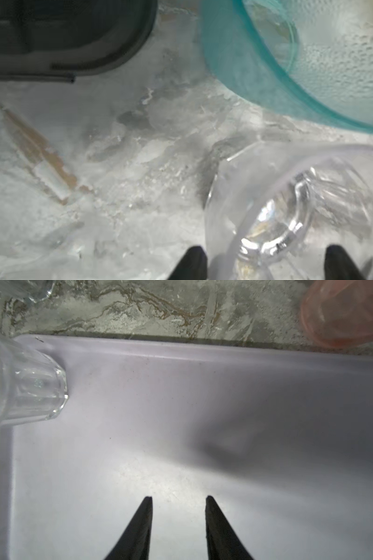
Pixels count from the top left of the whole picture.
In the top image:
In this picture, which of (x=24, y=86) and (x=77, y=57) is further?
(x=24, y=86)

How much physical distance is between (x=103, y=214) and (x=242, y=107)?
0.282 ft

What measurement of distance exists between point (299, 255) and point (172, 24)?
0.482 ft

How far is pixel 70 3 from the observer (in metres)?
0.096

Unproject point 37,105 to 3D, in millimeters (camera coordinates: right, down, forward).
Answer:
(-66, -17, 162)

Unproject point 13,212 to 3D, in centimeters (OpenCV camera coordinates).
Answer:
(-7.4, 2.9, 16.7)

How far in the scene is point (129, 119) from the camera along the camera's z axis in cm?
16.5

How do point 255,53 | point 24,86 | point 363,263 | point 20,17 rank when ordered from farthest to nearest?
point 363,263 → point 24,86 → point 20,17 → point 255,53

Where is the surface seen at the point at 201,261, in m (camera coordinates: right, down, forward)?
(0.006, 0.032, 0.092)

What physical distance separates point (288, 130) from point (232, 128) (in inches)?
1.35

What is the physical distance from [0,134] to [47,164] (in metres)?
0.023

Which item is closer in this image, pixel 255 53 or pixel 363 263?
pixel 255 53

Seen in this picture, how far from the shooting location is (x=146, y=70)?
0.163m

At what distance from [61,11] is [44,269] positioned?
4.70 inches

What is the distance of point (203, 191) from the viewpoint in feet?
0.561

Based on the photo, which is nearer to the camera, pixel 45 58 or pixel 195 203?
pixel 45 58

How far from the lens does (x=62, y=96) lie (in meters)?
0.162

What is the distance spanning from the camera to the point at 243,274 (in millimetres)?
178

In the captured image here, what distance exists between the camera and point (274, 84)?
0.059 meters

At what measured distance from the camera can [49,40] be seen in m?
0.101

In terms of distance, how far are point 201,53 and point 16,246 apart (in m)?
0.119

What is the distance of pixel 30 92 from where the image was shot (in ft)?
0.531

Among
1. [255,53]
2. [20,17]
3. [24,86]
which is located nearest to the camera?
[255,53]
